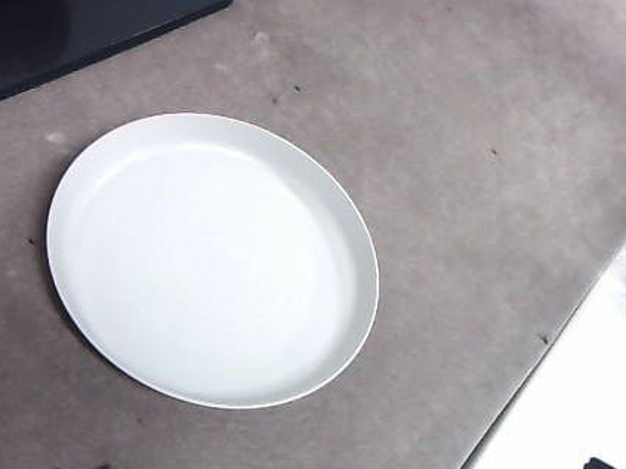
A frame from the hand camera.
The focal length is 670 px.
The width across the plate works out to 188mm.
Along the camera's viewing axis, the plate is 390mm out.
